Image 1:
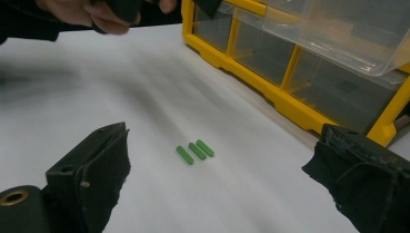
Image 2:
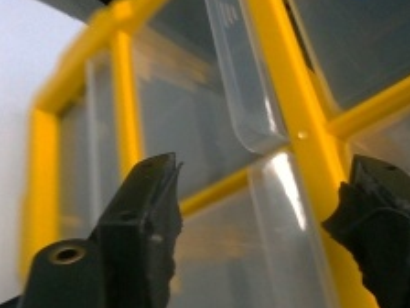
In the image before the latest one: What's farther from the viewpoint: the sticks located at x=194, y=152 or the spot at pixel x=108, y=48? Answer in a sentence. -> Comparing the sticks located at x=194, y=152 with the spot at pixel x=108, y=48, the object at greater depth is the spot at pixel x=108, y=48.
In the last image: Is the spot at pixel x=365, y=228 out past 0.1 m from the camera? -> no
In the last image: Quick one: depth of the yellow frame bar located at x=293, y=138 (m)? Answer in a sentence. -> The yellow frame bar located at x=293, y=138 appears at a camera distance of 0.132 m.
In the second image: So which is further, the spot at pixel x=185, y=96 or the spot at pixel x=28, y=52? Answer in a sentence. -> Measured from the camera, the farther of the spot at pixel x=185, y=96 and the spot at pixel x=28, y=52 is the spot at pixel x=28, y=52.
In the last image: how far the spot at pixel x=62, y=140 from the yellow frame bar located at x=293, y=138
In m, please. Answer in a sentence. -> The distance separating the spot at pixel x=62, y=140 and the yellow frame bar located at x=293, y=138 is roughly 0.194 m.
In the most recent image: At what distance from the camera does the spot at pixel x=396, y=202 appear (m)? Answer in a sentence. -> Along the camera's viewing axis, the spot at pixel x=396, y=202 is 0.072 m out.
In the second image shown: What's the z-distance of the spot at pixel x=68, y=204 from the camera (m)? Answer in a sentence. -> Along the camera's viewing axis, the spot at pixel x=68, y=204 is 0.251 m out.
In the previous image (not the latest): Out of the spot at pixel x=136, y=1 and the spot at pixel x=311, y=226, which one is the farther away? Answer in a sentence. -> Between the spot at pixel x=136, y=1 and the spot at pixel x=311, y=226, the greater distance from the camera belongs to the spot at pixel x=311, y=226.
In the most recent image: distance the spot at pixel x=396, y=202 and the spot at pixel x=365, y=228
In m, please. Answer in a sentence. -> As the crow flies, the spot at pixel x=396, y=202 to the spot at pixel x=365, y=228 is 0.011 m.
